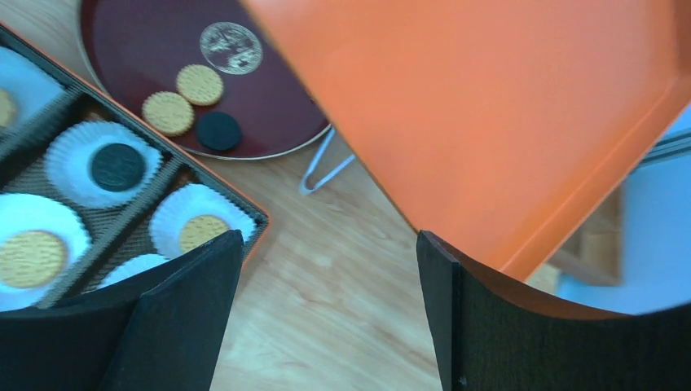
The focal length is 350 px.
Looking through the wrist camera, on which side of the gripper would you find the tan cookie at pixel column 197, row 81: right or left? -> Left.
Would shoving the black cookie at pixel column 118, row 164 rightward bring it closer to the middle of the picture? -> Yes.
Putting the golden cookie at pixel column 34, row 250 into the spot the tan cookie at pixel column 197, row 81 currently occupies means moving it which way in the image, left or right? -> Right.
